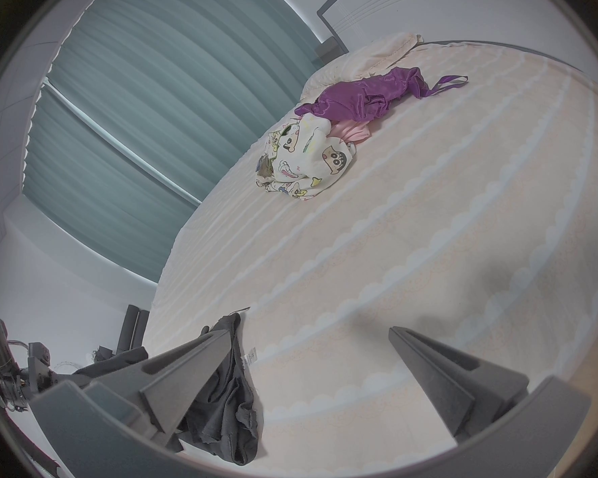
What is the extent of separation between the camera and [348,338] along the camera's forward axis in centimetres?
14.9

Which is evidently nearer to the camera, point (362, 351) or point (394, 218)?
point (362, 351)

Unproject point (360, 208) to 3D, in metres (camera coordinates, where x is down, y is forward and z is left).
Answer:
(-0.041, 0.223, -0.081)

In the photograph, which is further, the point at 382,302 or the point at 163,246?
the point at 163,246

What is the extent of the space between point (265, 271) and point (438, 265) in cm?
24.2

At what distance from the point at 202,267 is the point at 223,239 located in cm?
12.1

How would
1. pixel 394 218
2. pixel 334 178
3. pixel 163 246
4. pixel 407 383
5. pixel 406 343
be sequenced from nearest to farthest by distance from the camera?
pixel 406 343, pixel 407 383, pixel 394 218, pixel 334 178, pixel 163 246

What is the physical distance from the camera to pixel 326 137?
0.266 metres

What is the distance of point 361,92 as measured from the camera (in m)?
0.257

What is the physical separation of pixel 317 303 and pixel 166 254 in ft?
7.883

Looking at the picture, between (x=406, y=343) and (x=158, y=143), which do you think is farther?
(x=158, y=143)

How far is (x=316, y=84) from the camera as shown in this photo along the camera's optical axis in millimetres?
810

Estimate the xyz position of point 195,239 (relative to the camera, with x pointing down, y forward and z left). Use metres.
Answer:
(0.000, 0.781, 0.508)

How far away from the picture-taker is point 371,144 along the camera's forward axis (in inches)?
10.97

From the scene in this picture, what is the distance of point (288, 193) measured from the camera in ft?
1.150

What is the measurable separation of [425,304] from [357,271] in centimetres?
7.7

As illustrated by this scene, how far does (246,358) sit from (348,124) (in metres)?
0.428

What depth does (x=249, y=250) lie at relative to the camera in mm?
356

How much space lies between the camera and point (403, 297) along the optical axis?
0.137m

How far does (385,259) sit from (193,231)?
1.036 metres

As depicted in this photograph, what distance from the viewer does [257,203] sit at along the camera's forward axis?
18.13 inches

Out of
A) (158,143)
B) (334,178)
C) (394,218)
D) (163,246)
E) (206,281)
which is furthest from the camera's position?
(163,246)

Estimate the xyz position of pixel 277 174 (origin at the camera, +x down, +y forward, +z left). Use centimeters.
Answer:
(-13.9, 36.4, 4.6)
